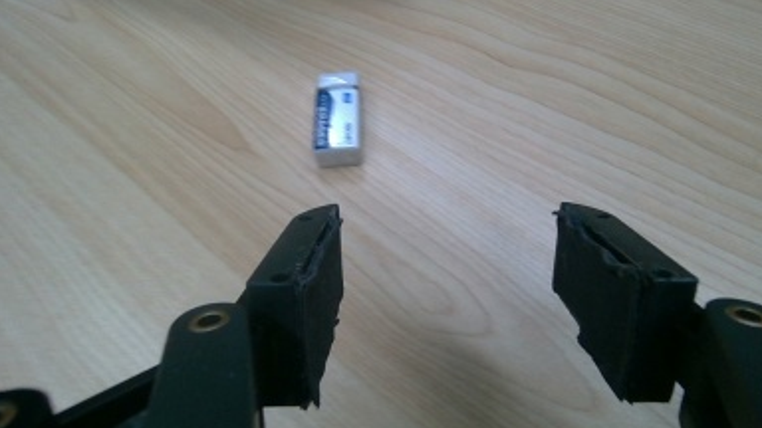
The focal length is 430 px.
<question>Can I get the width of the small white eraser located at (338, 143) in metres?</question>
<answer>0.017 meters.</answer>
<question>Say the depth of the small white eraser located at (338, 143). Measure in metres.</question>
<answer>0.164 meters.</answer>
